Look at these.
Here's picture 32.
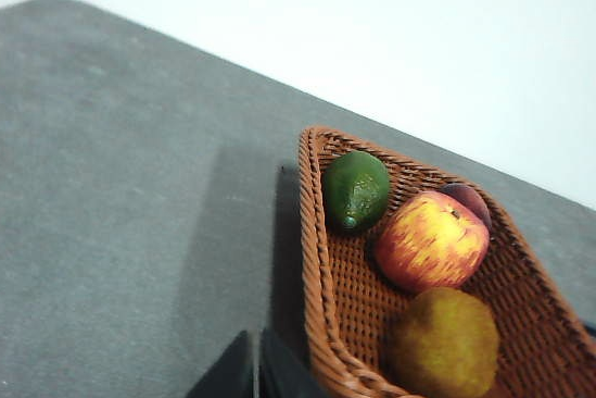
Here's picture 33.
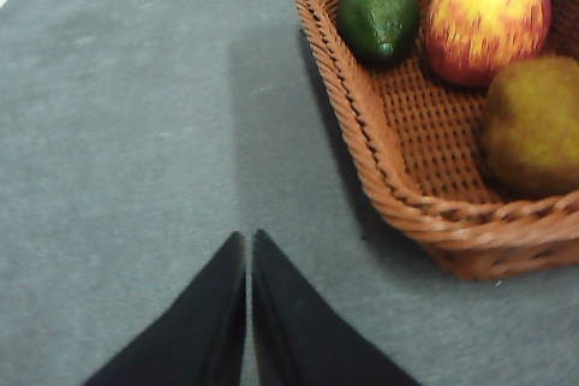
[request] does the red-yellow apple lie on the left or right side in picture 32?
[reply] right
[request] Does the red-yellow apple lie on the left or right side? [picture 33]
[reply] right
